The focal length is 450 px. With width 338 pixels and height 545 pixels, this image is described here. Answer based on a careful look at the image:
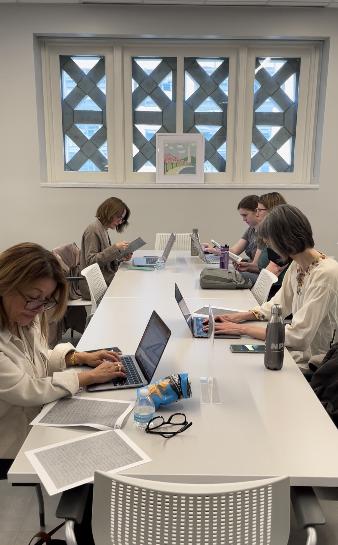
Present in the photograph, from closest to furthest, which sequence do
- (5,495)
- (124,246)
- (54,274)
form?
1. (54,274)
2. (5,495)
3. (124,246)

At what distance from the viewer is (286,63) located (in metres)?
5.55

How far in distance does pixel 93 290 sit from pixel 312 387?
6.10 feet

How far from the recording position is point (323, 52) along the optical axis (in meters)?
5.41

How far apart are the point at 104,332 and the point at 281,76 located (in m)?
4.64

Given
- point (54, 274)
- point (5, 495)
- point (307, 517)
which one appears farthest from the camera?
point (5, 495)

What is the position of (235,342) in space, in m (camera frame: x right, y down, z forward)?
(0.33, 0.34, 2.18)

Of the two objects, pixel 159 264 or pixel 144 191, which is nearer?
pixel 159 264

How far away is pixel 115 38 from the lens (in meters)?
5.31

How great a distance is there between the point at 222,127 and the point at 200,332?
13.2 feet

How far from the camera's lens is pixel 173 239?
13.5 feet

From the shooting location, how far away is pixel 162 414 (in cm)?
151

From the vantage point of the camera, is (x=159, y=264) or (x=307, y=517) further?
(x=159, y=264)

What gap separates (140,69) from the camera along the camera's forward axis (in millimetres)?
5523

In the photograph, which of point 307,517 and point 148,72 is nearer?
point 307,517

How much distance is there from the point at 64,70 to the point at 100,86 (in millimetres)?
495

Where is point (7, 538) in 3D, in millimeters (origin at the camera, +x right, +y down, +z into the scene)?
(-687, 1133, 1899)

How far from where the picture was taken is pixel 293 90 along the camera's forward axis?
5.63 meters

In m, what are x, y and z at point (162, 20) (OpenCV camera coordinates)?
(-0.08, -2.89, 5.12)

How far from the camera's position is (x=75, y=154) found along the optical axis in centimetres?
573

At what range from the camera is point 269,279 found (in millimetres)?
3115

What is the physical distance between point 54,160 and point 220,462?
5116 millimetres

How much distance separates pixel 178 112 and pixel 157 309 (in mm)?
3622
